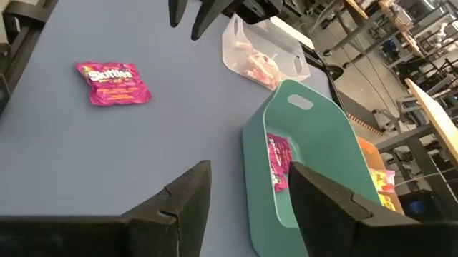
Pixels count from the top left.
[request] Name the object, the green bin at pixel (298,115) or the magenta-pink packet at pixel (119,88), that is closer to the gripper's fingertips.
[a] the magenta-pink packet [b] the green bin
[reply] [a]
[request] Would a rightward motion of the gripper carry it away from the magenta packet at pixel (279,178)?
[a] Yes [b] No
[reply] [b]
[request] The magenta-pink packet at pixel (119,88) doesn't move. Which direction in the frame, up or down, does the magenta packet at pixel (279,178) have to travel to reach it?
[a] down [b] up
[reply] [b]
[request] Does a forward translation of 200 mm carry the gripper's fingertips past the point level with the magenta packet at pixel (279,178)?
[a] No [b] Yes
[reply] [a]
